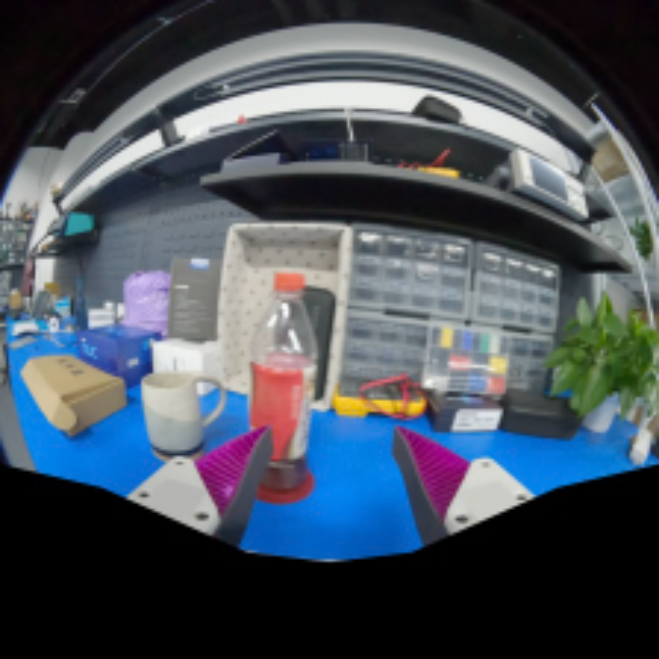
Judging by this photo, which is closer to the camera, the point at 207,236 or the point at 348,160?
the point at 348,160

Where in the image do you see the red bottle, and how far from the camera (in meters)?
(283,404), 0.204 meters

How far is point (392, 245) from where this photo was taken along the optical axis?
51.6 cm

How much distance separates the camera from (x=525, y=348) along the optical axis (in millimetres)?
490

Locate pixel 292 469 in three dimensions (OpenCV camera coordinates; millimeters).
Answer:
(-38, 140, 227)

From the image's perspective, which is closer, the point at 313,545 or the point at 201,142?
the point at 313,545

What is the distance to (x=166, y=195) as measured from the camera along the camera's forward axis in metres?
0.775

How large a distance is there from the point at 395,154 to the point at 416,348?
55.7cm

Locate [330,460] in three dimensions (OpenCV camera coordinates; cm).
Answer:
(0.0, 17.8, 31.5)

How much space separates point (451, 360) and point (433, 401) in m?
0.089

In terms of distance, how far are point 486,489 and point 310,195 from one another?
23.81 inches

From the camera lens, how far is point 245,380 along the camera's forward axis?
54.7 centimetres

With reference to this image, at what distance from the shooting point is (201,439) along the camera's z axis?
0.273 m

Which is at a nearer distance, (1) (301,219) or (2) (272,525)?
(2) (272,525)

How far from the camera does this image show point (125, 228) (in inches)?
33.04

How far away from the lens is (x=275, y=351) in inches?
7.85

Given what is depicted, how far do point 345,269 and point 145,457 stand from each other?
1.420ft

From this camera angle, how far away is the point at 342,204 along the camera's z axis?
23.19 inches
